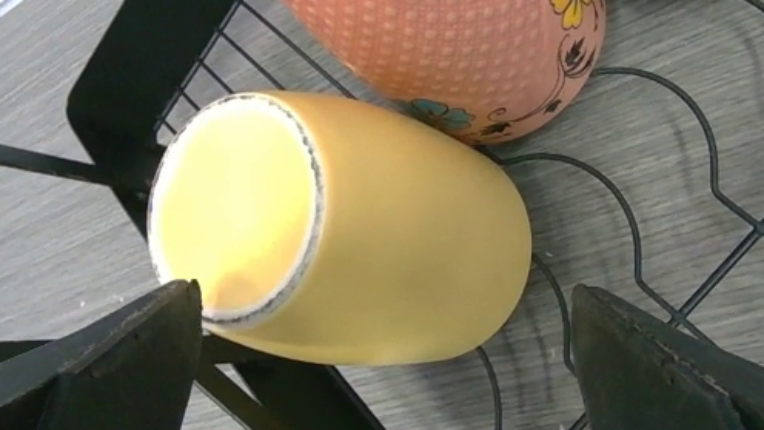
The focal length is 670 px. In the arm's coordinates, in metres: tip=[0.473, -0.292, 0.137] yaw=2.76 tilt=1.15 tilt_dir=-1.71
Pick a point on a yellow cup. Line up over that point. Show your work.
Yellow cup: pixel (339, 221)
Going straight down, the gripper lands at: (481, 317)
Error right in the picture ≈ -0.006 m
Error up in the picture ≈ 0.017 m
Picture right, in the arm's axes = (cos(yaw), sin(yaw)) = (cos(2.76), sin(2.76)) = (-0.928, 0.372)
Picture up, in the arm's axes = (-sin(yaw), cos(yaw)) = (-0.372, -0.928)
Move = error right × picture right + error up × picture up = -0.006 × (-0.928, 0.372) + 0.017 × (-0.372, -0.928) = (-0.001, -0.018) m
Target = tip + move = (0.473, -0.292) + (-0.001, -0.018) = (0.472, -0.310) m
Length of the move = √((-0.001)² + (-0.018)²) = 0.018 m
Lined up already (within 0.02 m)? 0.018 < 0.02, so yes
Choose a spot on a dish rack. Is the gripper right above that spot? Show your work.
Dish rack: pixel (171, 56)
Going straight down, the gripper lands at: (481, 317)
Error right in the picture ≈ -0.157 m
Error up in the picture ≈ 0.129 m
Picture right, in the arm's axes = (cos(yaw), sin(yaw)) = (cos(2.76), sin(2.76)) = (-0.928, 0.372)
Picture up, in the arm's axes = (-sin(yaw), cos(yaw)) = (-0.372, -0.928)
Move = error right × picture right + error up × picture up = -0.157 × (-0.928, 0.372) + 0.129 × (-0.372, -0.928) = (0.098, -0.178) m
Target = tip + move = (0.473, -0.292) + (0.098, -0.178) = (0.571, -0.470) m
Length of the move = √(0.098² + (-0.178)²) = 0.203 m
Lined up (within 0.02 m)? 0.203 ≥ 0.02, so no
